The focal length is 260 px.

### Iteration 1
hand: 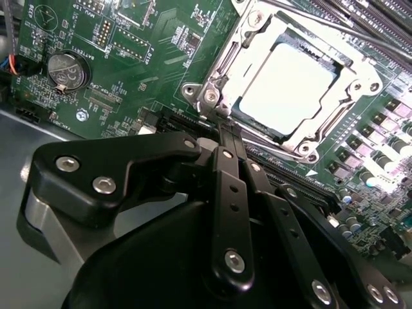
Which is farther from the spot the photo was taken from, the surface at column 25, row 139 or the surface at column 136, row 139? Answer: The surface at column 25, row 139

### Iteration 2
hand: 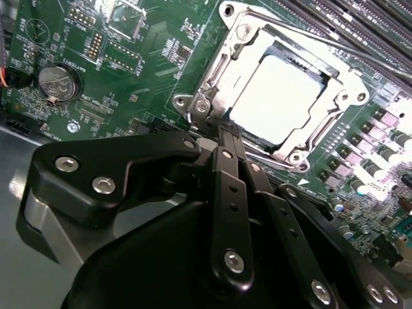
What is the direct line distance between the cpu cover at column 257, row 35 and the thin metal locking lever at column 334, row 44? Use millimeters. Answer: About 44 millimeters
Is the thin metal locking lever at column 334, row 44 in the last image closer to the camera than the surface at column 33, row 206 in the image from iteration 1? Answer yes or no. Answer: No
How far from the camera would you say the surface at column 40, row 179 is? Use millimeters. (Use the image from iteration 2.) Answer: About 66 millimeters
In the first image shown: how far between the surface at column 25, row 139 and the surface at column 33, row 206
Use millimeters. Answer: About 108 millimeters
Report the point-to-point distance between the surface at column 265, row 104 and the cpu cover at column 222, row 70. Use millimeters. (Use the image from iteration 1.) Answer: About 32 millimeters
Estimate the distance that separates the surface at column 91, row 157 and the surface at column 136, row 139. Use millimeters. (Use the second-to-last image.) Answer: About 21 millimeters
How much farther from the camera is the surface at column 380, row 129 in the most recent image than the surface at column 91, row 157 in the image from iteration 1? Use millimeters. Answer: 77 millimeters
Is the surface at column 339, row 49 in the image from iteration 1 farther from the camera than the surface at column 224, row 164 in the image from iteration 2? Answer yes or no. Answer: Yes
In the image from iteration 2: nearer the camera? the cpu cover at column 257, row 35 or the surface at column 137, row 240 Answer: The surface at column 137, row 240
